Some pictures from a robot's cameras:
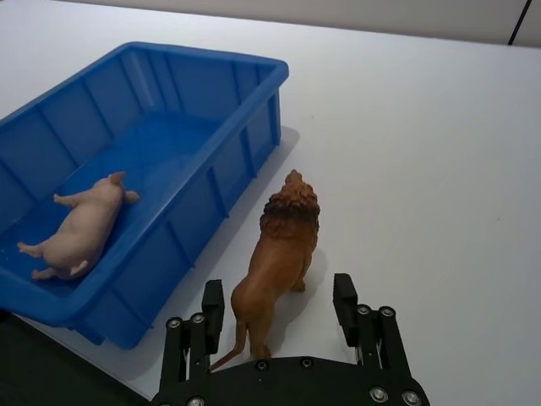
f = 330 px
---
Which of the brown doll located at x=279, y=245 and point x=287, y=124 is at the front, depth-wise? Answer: The brown doll located at x=279, y=245
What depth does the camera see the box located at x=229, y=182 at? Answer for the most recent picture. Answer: 24.6 centimeters
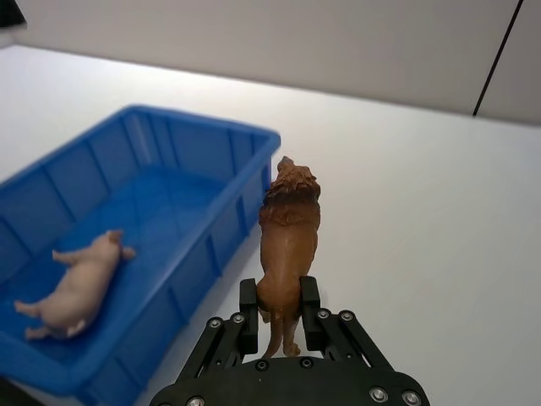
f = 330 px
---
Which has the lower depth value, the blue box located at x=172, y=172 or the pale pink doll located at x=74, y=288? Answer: The pale pink doll
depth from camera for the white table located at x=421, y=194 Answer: 34.3 centimeters
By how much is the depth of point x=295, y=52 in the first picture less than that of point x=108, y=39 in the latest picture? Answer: 19.8 centimeters
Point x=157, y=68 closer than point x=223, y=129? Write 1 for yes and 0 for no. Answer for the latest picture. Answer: 0
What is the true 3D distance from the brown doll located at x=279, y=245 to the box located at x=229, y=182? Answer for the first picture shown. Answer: 8.8 centimeters
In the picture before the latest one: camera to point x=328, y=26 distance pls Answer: 49.7 centimeters
